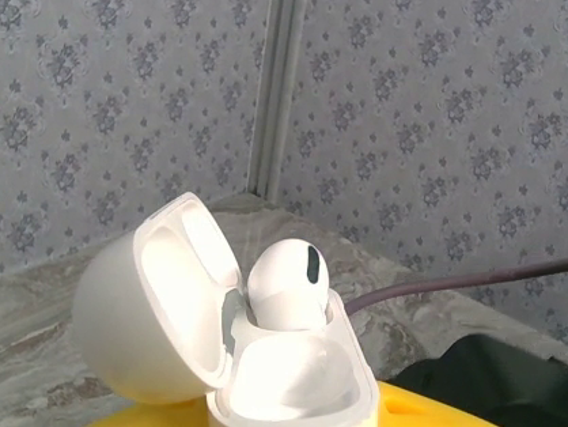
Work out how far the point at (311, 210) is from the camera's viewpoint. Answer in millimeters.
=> 935
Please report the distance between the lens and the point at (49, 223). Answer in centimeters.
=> 65.9
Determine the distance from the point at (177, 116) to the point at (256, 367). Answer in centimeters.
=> 72.9
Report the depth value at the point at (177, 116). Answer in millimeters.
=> 766
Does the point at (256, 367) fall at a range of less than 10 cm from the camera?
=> yes
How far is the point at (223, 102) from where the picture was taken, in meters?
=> 0.833
